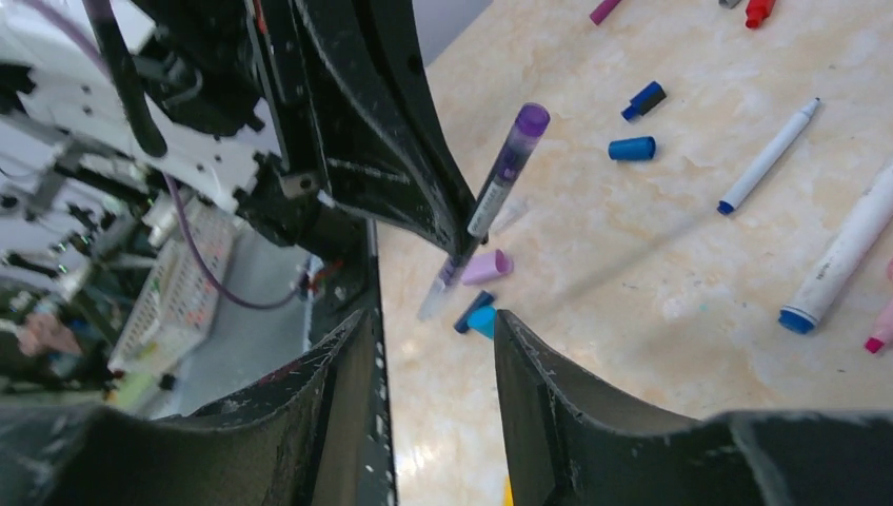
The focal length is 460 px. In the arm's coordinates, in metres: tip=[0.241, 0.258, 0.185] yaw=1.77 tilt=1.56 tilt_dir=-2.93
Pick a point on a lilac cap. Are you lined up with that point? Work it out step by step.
Lilac cap: at (531, 121)
Where the gripper would land if lowered vertically: (642, 442)
Offset right in the image ≈ 0.055 m, ignoring height (the point only appears left of the landing spot because of the viewpoint)
Offset up in the image ≈ 0.033 m
Image right, in the arm's axes = (cos(yaw), sin(yaw)) = (cos(1.77), sin(1.77)) = (-0.198, 0.980)
Image up, in the arm's axes = (-sin(yaw), cos(yaw)) = (-0.980, -0.198)
Move = offset right × image right + offset up × image up = 0.055 × (-0.198, 0.980) + 0.033 × (-0.980, -0.198) = (-0.043, 0.047) m
New position = tip + move = (0.241, 0.258) + (-0.043, 0.047) = (0.198, 0.305) m
Distance to move = √((-0.043)² + 0.047²) = 0.064 m
Lined up (within 0.02 m)? 0.064 ≥ 0.02, so no
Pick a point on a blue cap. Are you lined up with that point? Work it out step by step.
Blue cap: at (631, 150)
Where the gripper would land if lowered vertically: (642, 442)
Offset right in the image ≈ 0.053 m, ignoring height (the point only appears left of the landing spot because of the viewpoint)
Offset up in the image ≈ 0.193 m
Image right, in the arm's axes = (cos(yaw), sin(yaw)) = (cos(1.77), sin(1.77)) = (-0.198, 0.980)
Image up, in the arm's axes = (-sin(yaw), cos(yaw)) = (-0.980, -0.198)
Move = offset right × image right + offset up × image up = 0.053 × (-0.198, 0.980) + 0.193 × (-0.980, -0.198) = (-0.200, 0.014) m
New position = tip + move = (0.241, 0.258) + (-0.200, 0.014) = (0.041, 0.272) m
Distance to move = √((-0.200)² + 0.014²) = 0.200 m
Lined up (within 0.02 m)? 0.200 ≥ 0.02, so no
